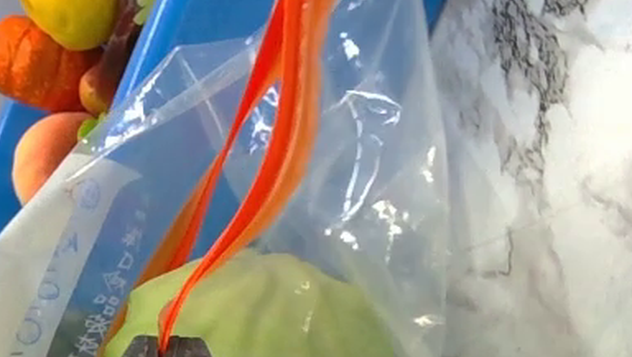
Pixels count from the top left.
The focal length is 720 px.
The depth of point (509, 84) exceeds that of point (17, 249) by 89 mm.
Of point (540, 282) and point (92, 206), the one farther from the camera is point (540, 282).
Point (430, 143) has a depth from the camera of 281 mm.
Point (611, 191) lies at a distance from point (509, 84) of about 69 mm.
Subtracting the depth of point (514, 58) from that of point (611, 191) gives -57 mm.
